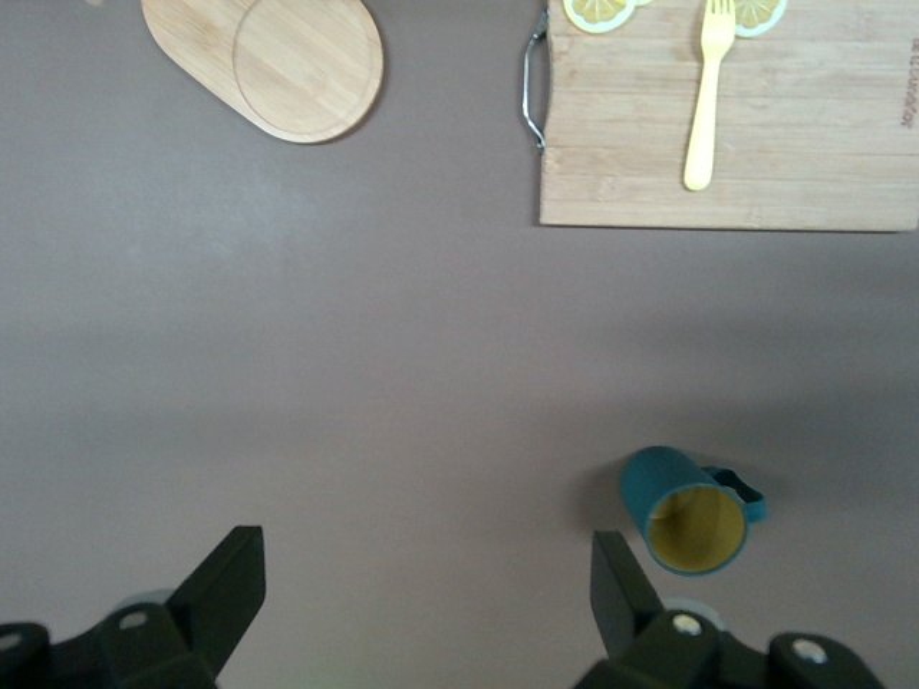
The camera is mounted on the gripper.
Which side edge of the frame is the cup farthest from: left or right?
Answer: Left.
If someone slid the cup farther out on the gripper's same side, would it move left or right as seen by the camera?
Answer: Right.
Were the handle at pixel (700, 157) moved across to the gripper's other side, would it appear left of the gripper in the image?
Answer: Yes.
With y growing downward, would a filter keeping objects whose y is smaller than the y of the cup keep the handle?
Answer: Yes.
